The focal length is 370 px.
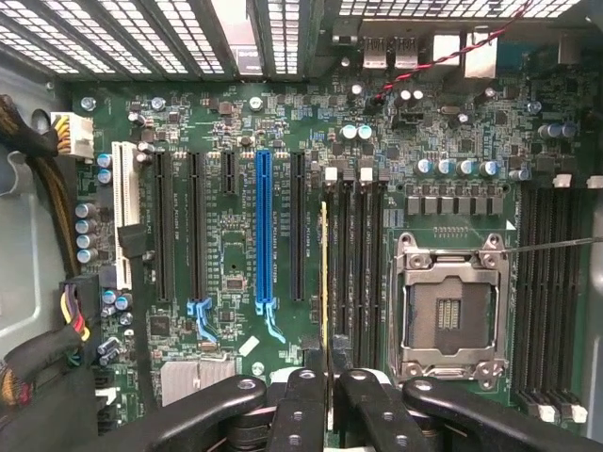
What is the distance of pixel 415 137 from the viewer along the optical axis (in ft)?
0.737

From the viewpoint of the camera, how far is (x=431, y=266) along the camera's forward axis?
0.746 ft

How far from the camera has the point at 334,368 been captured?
0.122m

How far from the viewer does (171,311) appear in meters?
0.231

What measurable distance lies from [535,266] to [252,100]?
20.3 cm

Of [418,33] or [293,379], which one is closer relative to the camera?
[293,379]

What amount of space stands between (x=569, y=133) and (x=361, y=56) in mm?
134

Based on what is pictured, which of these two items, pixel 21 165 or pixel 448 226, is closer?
pixel 21 165

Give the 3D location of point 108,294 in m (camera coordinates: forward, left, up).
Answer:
(0.221, 0.115, -0.038)

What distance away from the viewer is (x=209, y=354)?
0.233 metres

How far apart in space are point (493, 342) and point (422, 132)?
139 millimetres

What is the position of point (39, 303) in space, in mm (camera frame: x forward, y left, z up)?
(202, 144, -40)

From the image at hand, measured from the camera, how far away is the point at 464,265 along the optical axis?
0.744 ft

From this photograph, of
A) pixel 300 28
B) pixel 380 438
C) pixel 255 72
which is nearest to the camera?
pixel 380 438

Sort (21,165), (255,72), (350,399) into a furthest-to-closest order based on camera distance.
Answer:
(255,72), (21,165), (350,399)

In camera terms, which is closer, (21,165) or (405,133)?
(21,165)

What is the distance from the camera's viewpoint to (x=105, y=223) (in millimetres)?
225

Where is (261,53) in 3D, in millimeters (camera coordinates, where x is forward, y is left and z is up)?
(180, 19, 86)

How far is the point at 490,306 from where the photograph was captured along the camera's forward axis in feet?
0.761

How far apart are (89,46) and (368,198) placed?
16.4cm

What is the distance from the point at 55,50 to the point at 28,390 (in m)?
0.160

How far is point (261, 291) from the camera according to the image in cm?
22.0

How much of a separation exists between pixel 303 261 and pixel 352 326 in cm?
5.1
